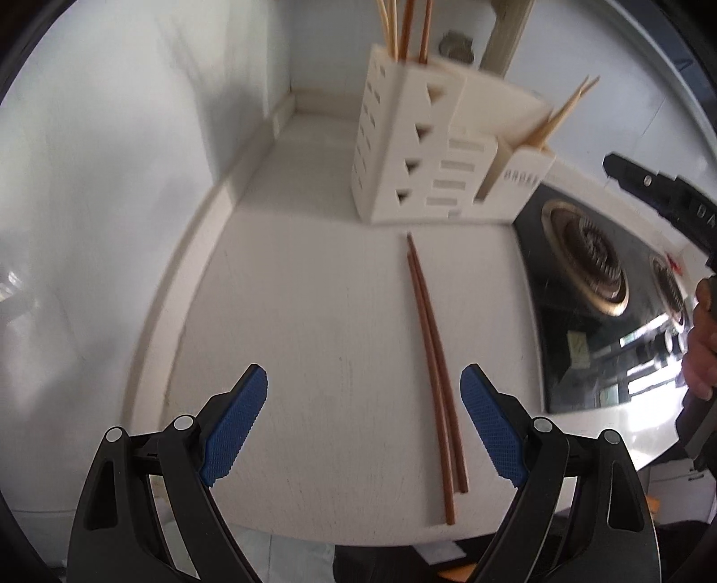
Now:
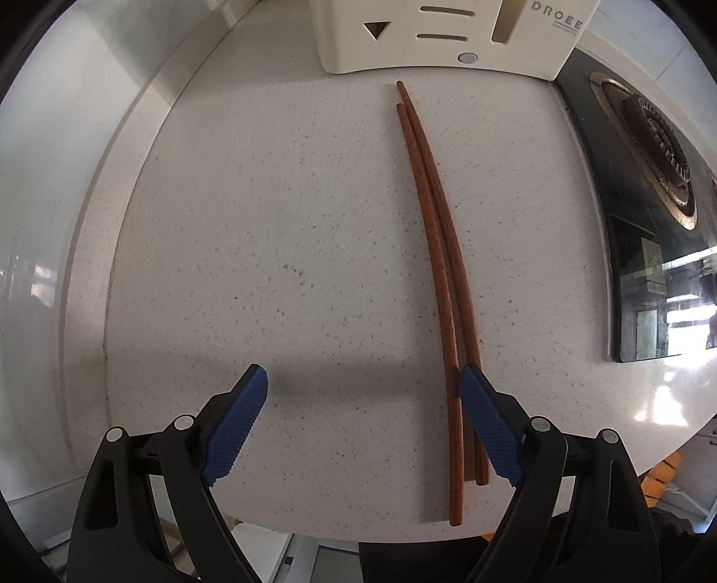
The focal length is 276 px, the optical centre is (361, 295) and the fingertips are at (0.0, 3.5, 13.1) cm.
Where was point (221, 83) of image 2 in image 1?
[278, 202]
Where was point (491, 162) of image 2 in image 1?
[465, 292]
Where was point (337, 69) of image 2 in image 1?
[370, 221]
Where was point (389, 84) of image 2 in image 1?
[402, 234]
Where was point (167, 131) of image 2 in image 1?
[232, 230]
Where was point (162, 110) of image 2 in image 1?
[227, 209]
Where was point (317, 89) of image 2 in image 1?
[353, 232]
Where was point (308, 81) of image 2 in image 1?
[346, 223]
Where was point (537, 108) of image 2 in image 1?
[499, 247]
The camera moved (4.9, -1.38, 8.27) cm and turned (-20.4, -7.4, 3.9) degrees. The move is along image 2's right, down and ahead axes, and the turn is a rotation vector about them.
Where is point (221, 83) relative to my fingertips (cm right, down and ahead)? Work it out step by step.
Match in image 1: (278, 202)
Lens distortion: too large to triangulate
Estimated depth ≈ 15.6 cm
Right of the camera ≈ -11.7 cm
Down from the camera ≈ -17.7 cm
From the fingertips = (right, down, depth) - fingertips = (-11.7, -17.7, 15.6) - (0.0, 3.5, 13.1) = (-11.7, -21.2, 2.5) cm
Would closing now pinch that exact spot? no
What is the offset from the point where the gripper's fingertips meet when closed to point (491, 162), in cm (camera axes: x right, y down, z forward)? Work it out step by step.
Match in image 1: (465, 292)
Lens distortion: too large to triangulate
Estimated depth ≈ 14.1 cm
Right of the camera ≈ 8.0 cm
Down from the camera ≈ -8.1 cm
From the fingertips = (right, down, depth) - fingertips = (8.0, -8.1, 14.1) - (0.0, 3.5, 13.1) = (8.0, -11.6, 1.0) cm
Would closing now pinch that exact spot? no
